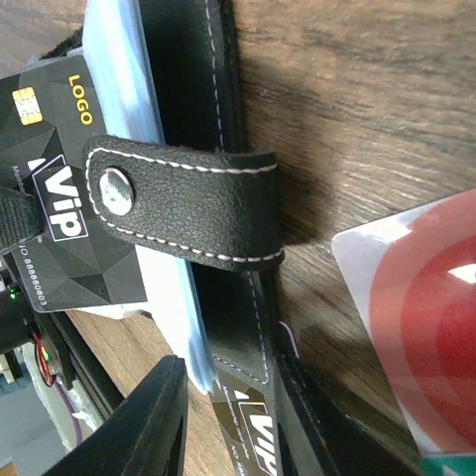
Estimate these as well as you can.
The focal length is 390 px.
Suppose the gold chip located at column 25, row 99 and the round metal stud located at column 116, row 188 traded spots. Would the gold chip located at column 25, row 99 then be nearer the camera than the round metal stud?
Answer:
yes
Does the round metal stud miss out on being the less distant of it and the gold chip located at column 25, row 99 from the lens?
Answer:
no
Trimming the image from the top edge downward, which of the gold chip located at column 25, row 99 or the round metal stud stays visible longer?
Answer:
the round metal stud
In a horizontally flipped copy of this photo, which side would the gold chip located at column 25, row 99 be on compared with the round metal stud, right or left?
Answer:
right
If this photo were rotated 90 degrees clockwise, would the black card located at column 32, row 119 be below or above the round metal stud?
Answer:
above
